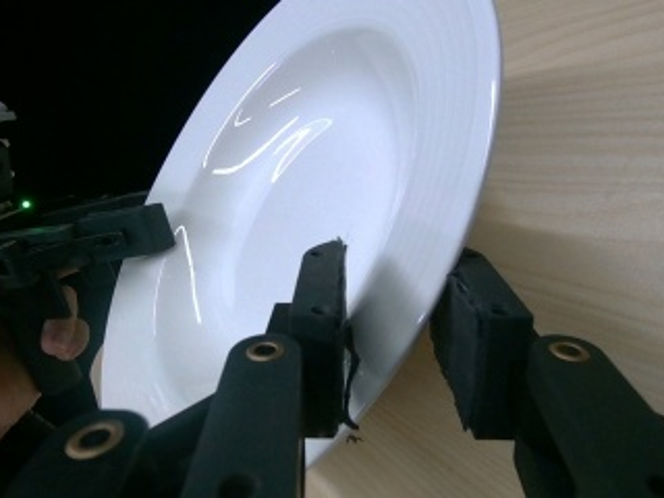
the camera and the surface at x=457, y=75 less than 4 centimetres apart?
no
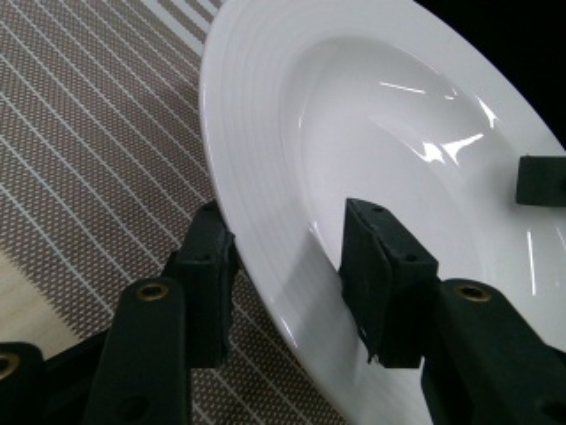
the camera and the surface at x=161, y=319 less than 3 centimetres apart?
no
